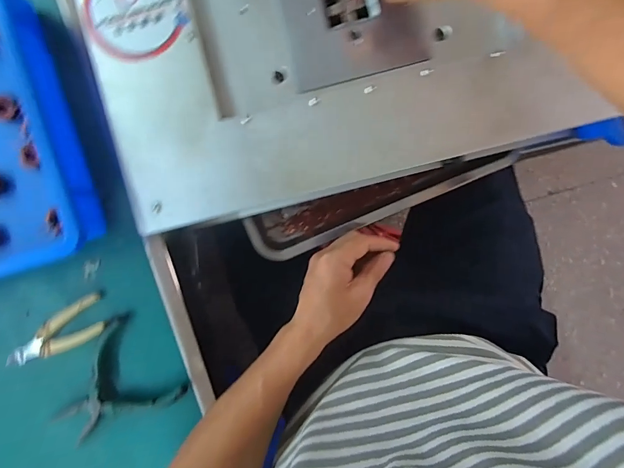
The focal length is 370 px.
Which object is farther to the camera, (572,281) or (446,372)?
(572,281)

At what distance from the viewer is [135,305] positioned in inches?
16.45

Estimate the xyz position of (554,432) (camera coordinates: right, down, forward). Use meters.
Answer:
(0.163, 0.133, 0.250)

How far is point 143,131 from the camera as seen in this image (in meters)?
0.360

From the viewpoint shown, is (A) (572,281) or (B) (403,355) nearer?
(B) (403,355)

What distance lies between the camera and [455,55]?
359 millimetres

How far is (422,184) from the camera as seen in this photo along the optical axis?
0.506m

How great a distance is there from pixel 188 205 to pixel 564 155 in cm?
109.9

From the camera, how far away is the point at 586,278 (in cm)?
108.7

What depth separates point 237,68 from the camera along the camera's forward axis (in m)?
0.369

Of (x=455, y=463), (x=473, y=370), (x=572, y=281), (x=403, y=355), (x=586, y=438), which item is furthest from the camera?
(x=572, y=281)

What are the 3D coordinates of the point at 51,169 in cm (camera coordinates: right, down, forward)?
(-23.0, -5.7, 32.8)

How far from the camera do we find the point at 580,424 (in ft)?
0.799

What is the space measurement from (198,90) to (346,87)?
0.145m

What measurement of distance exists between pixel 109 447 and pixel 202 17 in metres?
0.471

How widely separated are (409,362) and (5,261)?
0.444 meters

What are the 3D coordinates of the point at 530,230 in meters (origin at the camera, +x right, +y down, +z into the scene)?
(0.314, -0.005, 0.534)

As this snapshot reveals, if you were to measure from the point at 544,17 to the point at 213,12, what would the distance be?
286 mm

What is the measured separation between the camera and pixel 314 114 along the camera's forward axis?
14.28 inches

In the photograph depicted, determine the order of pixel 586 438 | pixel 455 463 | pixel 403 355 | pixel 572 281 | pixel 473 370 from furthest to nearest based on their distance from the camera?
pixel 572 281 → pixel 403 355 → pixel 473 370 → pixel 455 463 → pixel 586 438

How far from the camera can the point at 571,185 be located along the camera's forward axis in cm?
107.2

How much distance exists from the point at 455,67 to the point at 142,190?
12.81 inches

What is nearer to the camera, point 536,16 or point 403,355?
point 536,16
